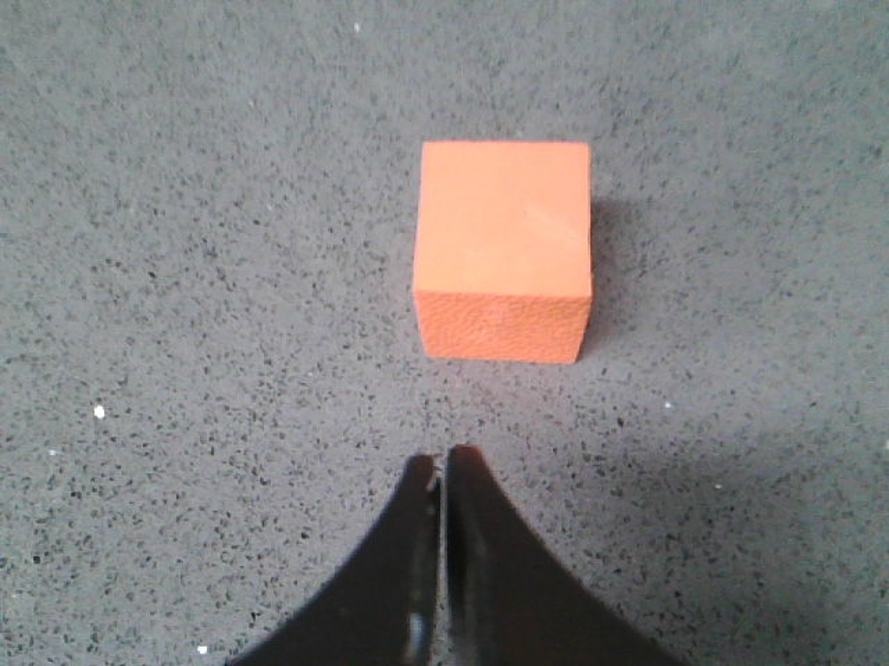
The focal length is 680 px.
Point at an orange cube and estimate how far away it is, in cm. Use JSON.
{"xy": [502, 253], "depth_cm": 22.6}
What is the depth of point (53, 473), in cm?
26.2
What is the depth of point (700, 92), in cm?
33.0
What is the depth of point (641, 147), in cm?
31.7
